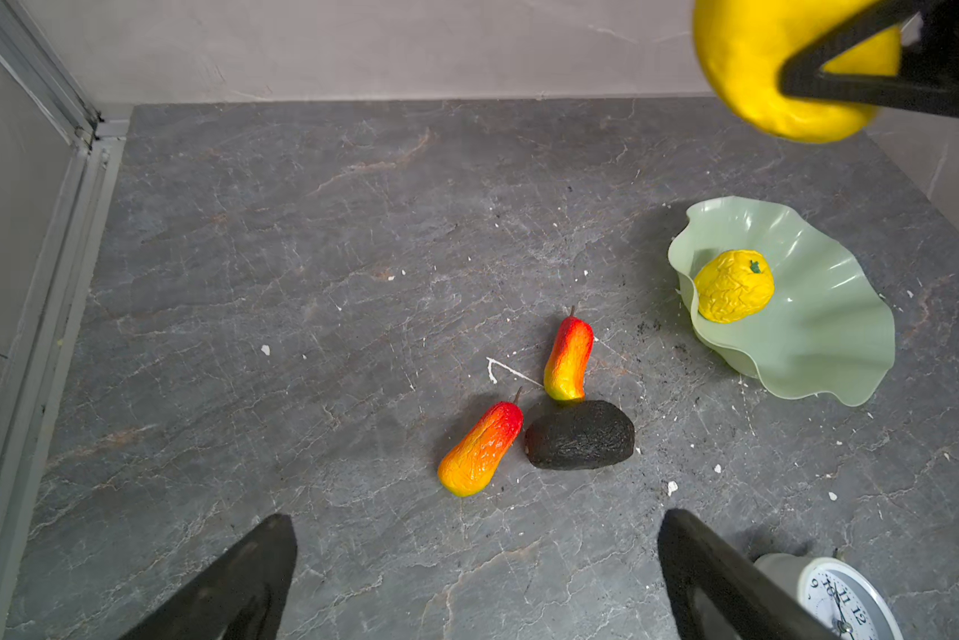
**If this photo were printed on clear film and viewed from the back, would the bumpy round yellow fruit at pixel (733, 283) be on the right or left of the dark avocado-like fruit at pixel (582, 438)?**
left

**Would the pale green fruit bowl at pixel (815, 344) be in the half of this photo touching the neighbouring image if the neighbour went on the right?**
yes

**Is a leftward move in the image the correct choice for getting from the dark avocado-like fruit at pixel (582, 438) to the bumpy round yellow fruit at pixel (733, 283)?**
no

